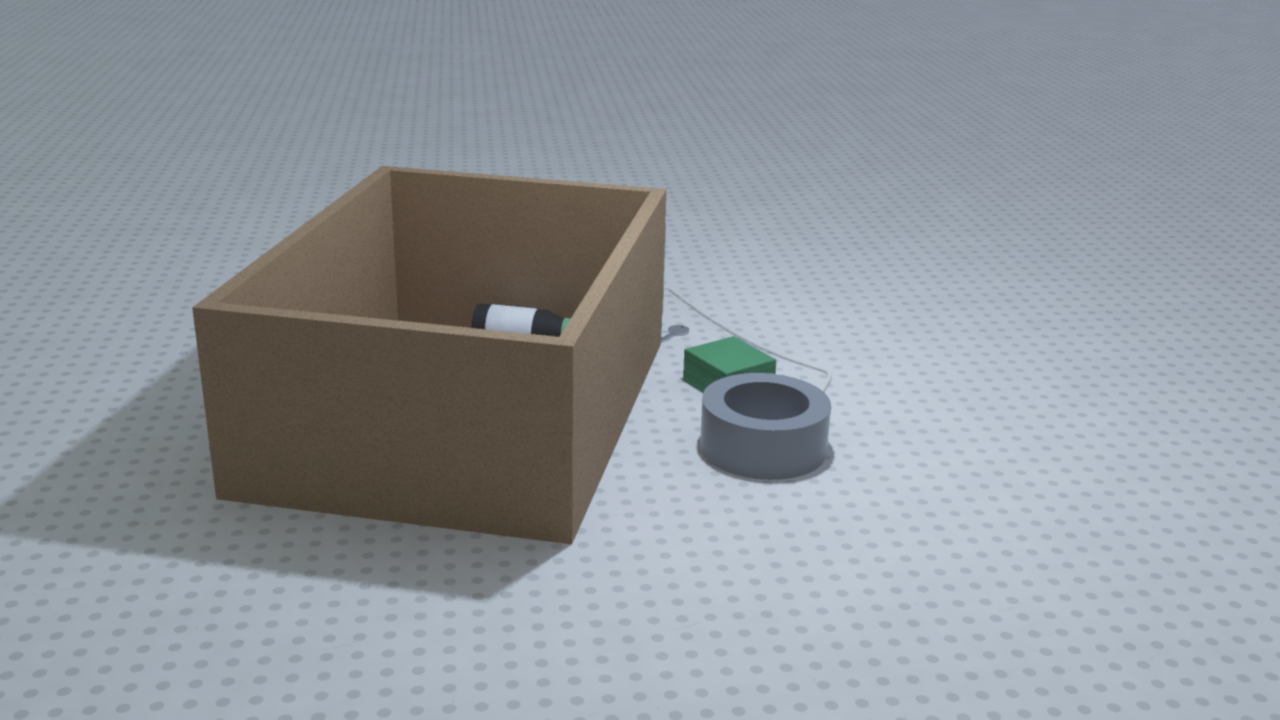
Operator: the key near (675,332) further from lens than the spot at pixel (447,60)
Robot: no
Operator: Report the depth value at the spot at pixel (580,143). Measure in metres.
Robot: 2.10
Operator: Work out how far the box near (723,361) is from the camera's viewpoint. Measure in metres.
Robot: 1.27
